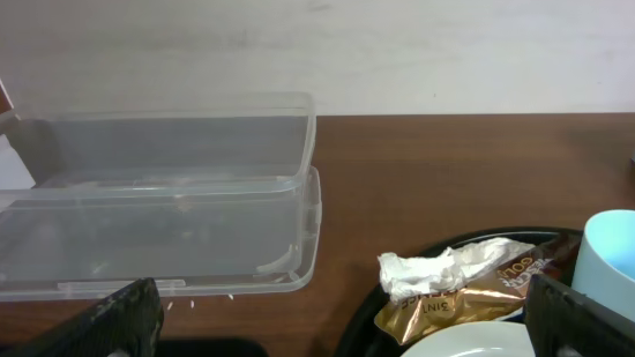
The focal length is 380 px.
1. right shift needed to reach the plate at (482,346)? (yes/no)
Yes
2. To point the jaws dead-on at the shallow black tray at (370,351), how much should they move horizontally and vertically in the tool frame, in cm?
Right 1.7 centimetres / down 15.3 centimetres
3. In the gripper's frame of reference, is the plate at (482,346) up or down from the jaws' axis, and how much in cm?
Down 14.9 centimetres
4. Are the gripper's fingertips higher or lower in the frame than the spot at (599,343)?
Higher
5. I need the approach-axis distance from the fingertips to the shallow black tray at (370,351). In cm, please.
About 10.0 centimetres
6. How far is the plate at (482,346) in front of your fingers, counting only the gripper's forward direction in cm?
About 10.1 centimetres
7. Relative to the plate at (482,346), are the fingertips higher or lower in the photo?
Higher
